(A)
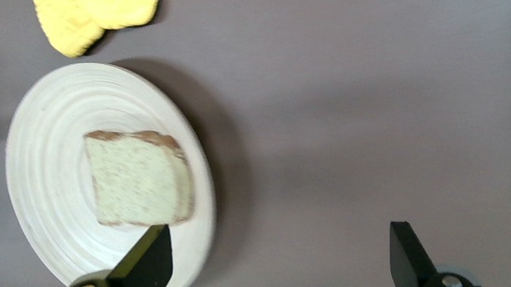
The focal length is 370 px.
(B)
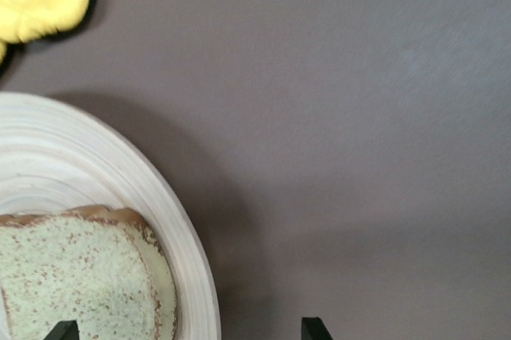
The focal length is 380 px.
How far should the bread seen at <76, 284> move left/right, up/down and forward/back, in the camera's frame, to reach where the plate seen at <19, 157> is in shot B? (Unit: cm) 4.4 cm left, 8.8 cm up, 0.9 cm forward.
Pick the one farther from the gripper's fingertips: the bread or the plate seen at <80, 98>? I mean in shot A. The plate.
